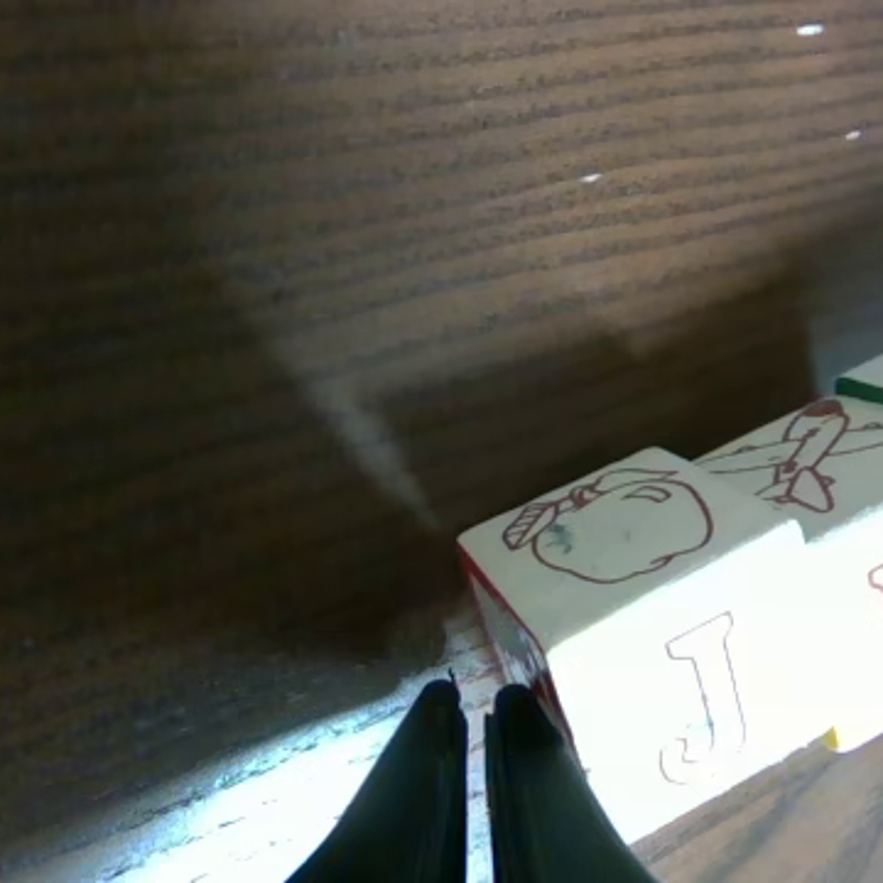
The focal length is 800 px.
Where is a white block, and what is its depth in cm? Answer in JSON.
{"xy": [646, 589], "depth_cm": 7.9}
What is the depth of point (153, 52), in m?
0.075
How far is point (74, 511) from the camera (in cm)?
8.0
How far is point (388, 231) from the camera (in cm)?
9.0
